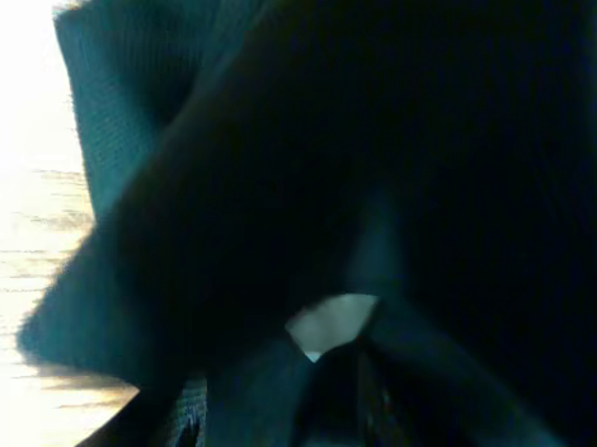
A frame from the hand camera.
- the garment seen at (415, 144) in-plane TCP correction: 31 millimeters right / 46 millimeters up.
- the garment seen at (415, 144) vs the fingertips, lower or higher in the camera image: Higher.
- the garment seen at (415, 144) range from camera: 96 millimeters.
